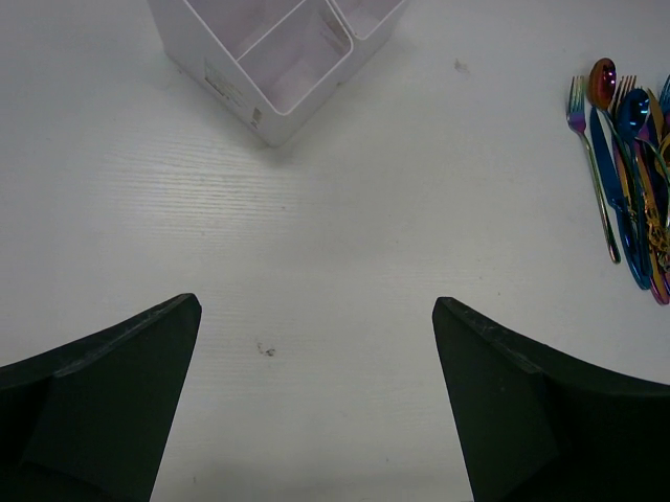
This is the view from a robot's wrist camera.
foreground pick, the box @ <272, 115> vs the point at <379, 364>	the box @ <272, 115>
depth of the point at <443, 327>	5 inches
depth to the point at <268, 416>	14 inches
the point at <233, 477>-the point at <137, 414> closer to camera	the point at <137, 414>
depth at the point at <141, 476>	4 inches
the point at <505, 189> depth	17 inches
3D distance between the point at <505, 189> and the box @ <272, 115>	10 inches
